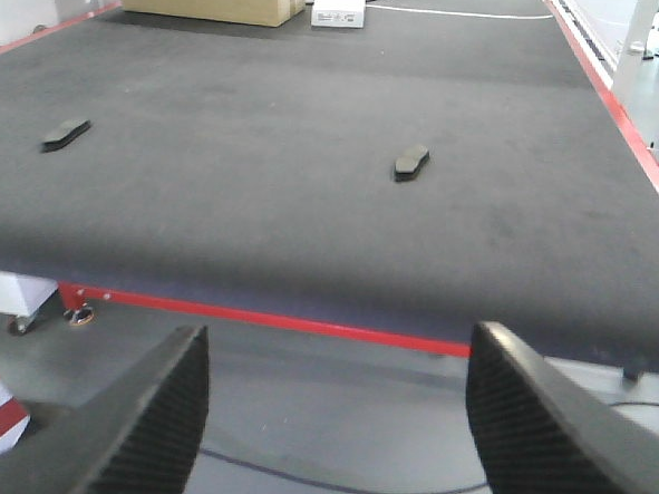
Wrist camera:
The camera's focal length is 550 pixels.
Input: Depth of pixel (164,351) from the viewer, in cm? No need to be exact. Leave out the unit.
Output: 11
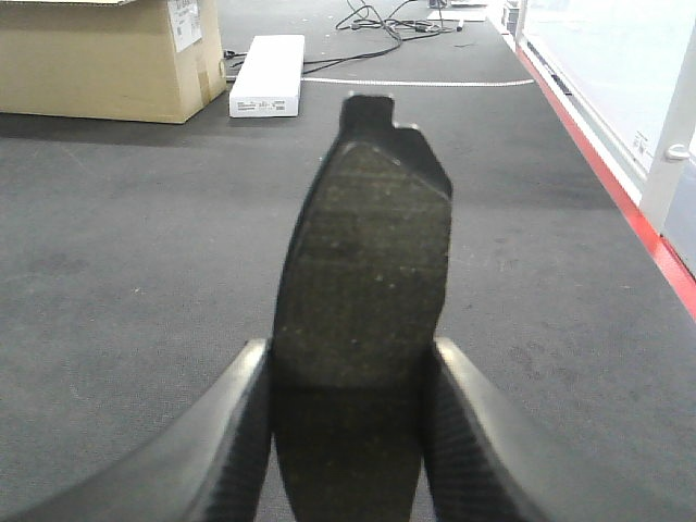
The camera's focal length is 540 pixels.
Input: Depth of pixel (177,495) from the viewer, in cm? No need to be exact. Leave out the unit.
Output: 7
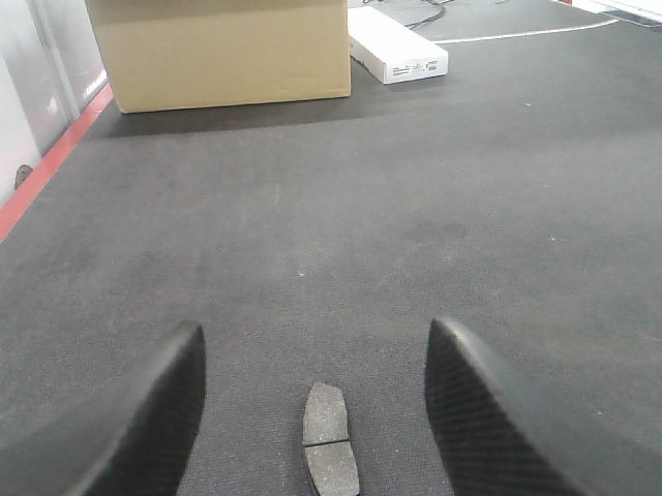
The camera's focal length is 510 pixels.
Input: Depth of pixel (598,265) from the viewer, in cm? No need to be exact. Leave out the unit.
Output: 51
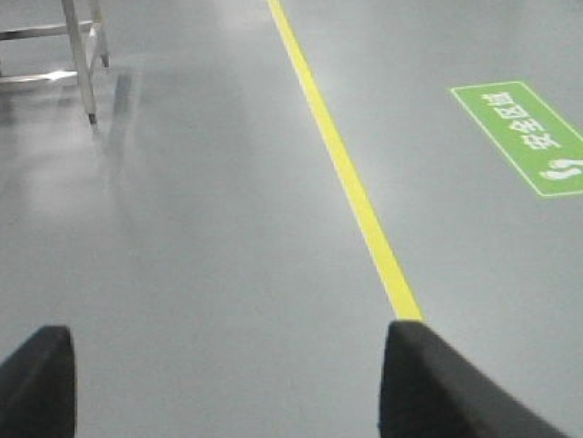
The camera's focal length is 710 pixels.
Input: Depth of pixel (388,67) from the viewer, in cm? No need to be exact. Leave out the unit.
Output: 281
